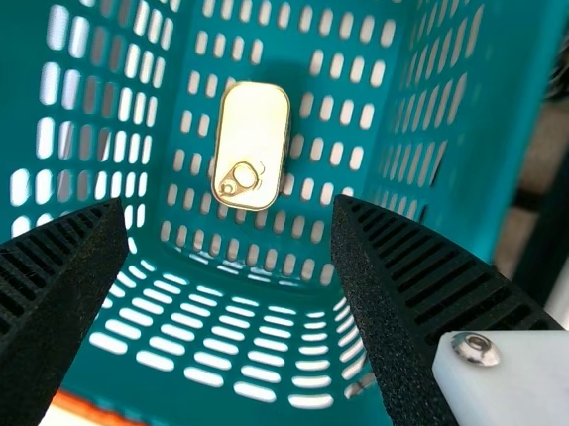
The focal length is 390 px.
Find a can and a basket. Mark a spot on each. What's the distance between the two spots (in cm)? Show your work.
Can: pixel (255, 135), depth ≈ 31.5 cm
Basket: pixel (331, 1), depth ≈ 33.9 cm
Offset across the image ≈ 14.0 cm
Depth offset = 33.9 − 31.5 = 2.4 cm
Distance = √(offset across the image² + depth offset²) = √(14.0² + 2.4²) = 14.2 cm
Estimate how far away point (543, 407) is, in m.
0.058
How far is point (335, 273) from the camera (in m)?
0.366
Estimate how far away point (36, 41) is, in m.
0.226
